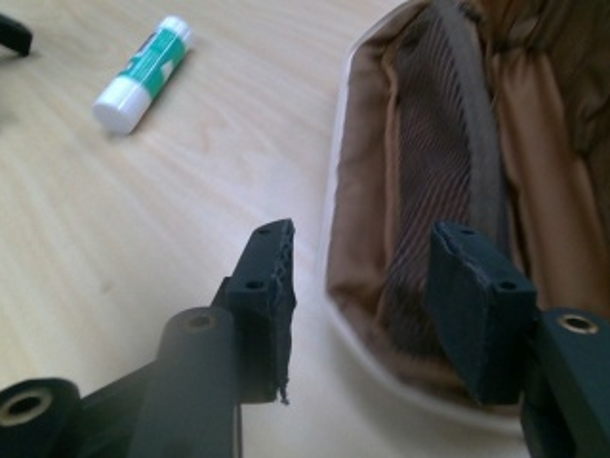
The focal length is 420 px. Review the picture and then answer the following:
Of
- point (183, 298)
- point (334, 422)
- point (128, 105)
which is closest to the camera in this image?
point (334, 422)

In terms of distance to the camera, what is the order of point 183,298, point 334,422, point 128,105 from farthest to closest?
point 128,105, point 183,298, point 334,422

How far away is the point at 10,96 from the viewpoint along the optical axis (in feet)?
1.09

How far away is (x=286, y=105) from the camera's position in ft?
0.88

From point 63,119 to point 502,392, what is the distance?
0.33 m

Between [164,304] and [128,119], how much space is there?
0.13 metres

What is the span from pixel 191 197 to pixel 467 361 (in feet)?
0.62

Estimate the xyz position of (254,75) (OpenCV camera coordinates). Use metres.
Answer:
(-0.035, -0.108, 0.293)

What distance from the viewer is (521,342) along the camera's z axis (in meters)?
0.07

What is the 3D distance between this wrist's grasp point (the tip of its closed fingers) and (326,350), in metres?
0.08

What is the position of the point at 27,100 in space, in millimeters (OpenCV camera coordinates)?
(-212, -99, 326)

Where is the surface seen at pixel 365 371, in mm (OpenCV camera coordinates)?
(25, 58, 168)

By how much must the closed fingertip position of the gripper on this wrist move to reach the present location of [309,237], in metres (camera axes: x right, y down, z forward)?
(-0.012, -0.002, 0.094)

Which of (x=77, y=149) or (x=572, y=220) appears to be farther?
(x=77, y=149)

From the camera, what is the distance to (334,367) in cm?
17.0

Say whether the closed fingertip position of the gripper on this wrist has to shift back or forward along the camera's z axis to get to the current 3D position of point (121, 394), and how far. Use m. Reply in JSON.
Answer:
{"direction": "back", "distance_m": 0.049}

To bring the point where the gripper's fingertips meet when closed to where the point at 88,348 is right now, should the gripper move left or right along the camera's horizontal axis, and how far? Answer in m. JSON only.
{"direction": "left", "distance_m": 0.112}

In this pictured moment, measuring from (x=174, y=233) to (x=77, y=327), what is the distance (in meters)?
0.06

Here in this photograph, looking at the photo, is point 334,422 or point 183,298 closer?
point 334,422

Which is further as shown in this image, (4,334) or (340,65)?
(340,65)

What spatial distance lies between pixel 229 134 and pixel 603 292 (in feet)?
0.69

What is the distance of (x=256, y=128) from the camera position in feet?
0.85

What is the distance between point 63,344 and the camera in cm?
19.5

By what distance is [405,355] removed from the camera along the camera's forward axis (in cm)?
12.9

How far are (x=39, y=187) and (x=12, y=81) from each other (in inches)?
5.67

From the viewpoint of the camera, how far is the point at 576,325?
66 mm

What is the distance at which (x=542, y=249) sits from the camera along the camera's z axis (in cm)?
17.5
